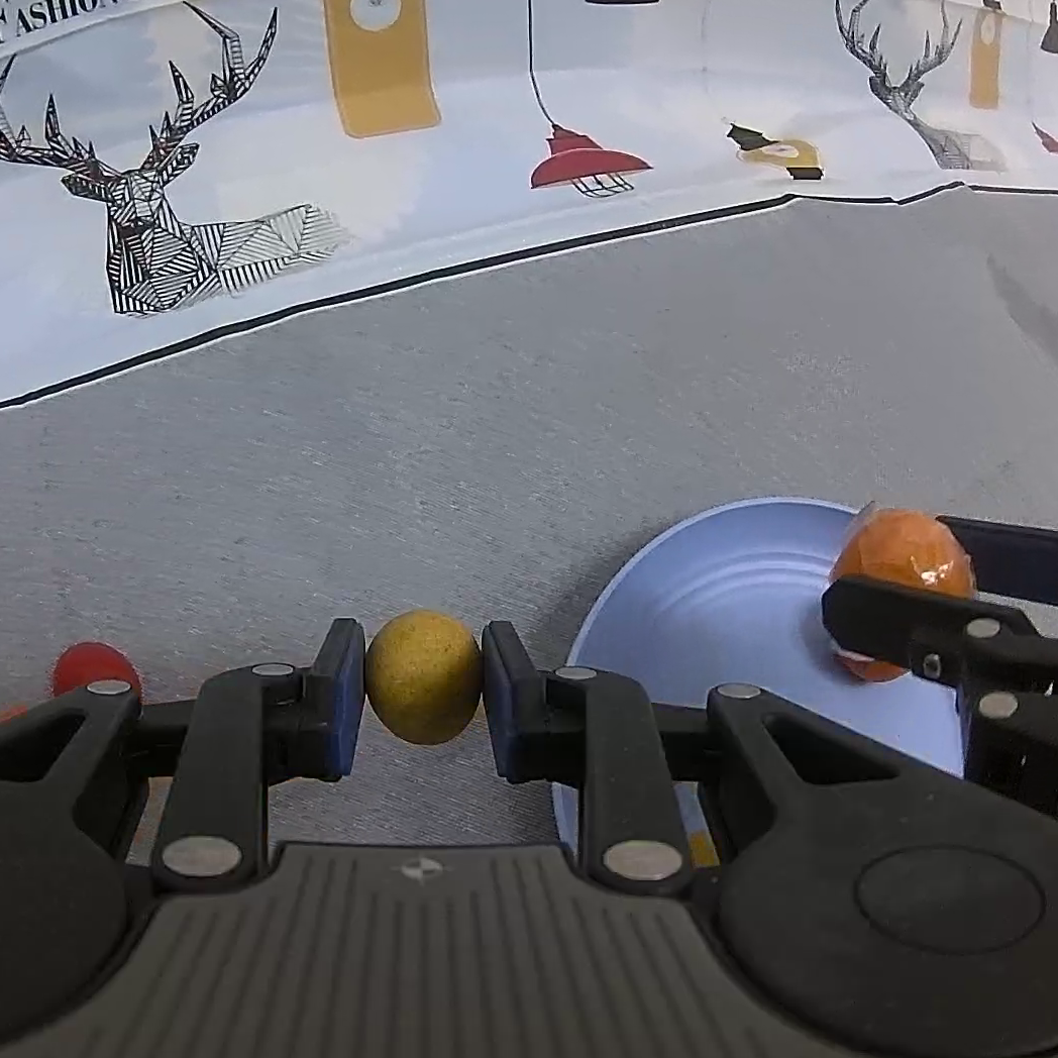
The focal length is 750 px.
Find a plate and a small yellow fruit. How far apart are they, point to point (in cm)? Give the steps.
Plate: pixel (719, 600), depth ≈ 26.0 cm
Small yellow fruit: pixel (422, 667), depth ≈ 13.6 cm
Difference across the image ≈ 10.9 cm
Depth difference = 26.0 - 13.6 = 12.4 cm
Distance = √(difference across the image² + depth difference²) = √(10.9² + 12.4²) = 16.5 cm
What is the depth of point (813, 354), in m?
0.339
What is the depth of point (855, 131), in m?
0.471
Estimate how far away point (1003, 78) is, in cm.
52.6
